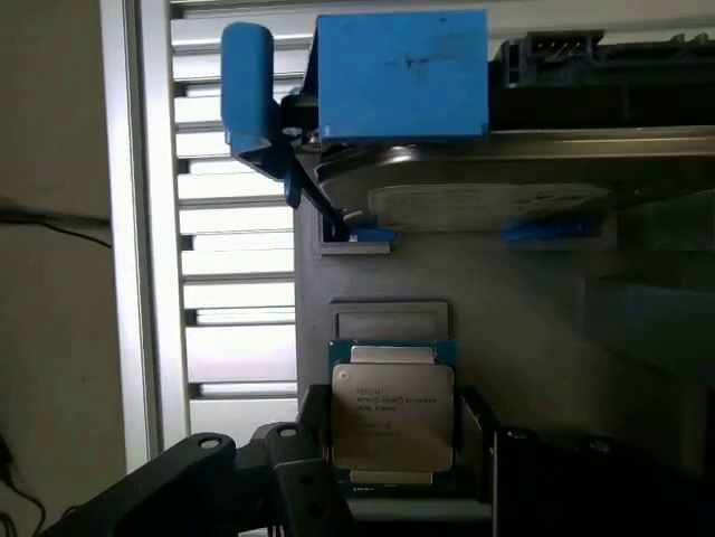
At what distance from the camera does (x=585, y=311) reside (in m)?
0.21

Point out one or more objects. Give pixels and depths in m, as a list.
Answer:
- blue bracket (402, 78): 0.065 m
- cpu (390, 412): 0.145 m

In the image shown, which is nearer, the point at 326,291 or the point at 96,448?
the point at 326,291

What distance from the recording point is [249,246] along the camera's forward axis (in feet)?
0.76

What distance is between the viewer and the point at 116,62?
227 mm

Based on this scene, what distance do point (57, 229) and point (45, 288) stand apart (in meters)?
0.15

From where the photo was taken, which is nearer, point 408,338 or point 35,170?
point 408,338

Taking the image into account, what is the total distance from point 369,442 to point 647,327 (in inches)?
4.42

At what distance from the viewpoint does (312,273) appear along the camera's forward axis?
22.2 cm

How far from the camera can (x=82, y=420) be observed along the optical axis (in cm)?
110.3

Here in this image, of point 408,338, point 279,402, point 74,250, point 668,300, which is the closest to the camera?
point 668,300

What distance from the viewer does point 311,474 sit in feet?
0.28

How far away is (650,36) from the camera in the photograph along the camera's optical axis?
217 mm

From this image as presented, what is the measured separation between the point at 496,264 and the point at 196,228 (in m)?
0.16

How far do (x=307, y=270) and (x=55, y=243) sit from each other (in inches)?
44.66

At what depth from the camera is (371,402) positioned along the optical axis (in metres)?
0.14

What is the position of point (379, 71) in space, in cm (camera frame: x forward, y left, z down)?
(6.6, -0.3, -3.0)

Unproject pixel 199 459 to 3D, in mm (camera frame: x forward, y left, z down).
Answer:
(93, 33, 39)
